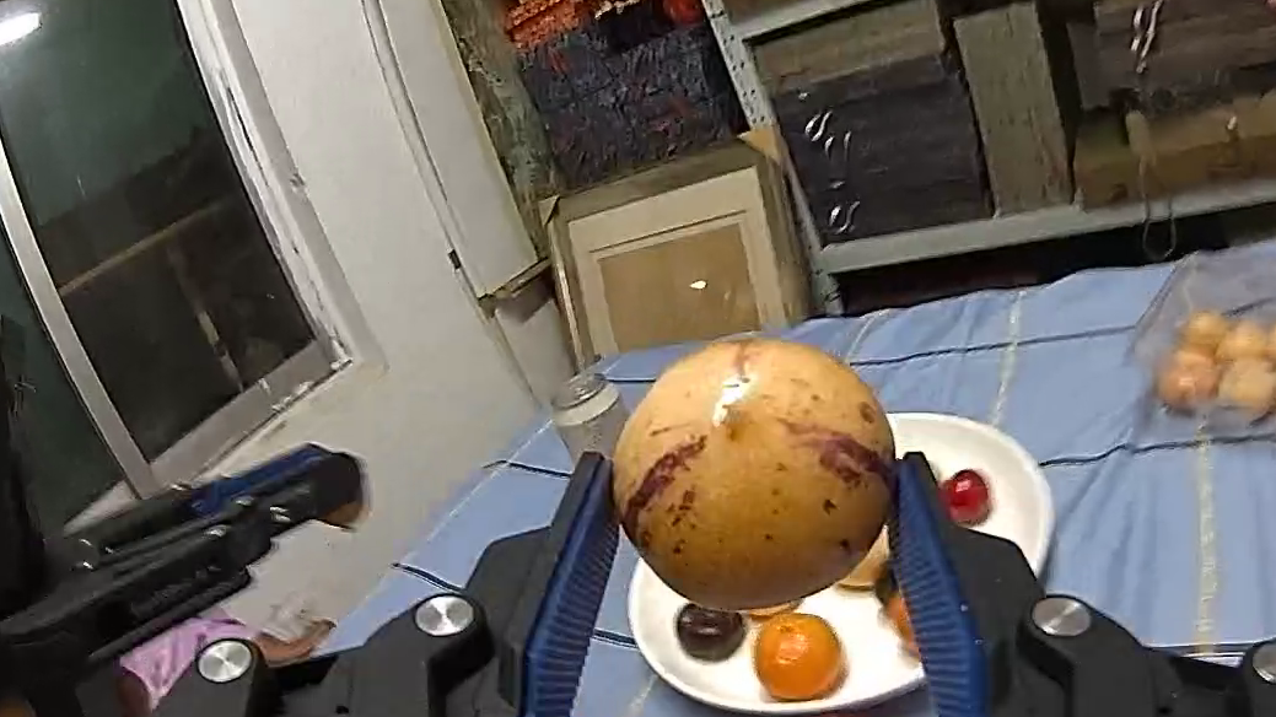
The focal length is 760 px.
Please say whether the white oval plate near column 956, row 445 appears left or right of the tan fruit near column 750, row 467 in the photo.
right
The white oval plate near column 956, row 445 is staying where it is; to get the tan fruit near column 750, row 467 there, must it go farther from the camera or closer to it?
farther
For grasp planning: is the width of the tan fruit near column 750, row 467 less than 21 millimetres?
nope
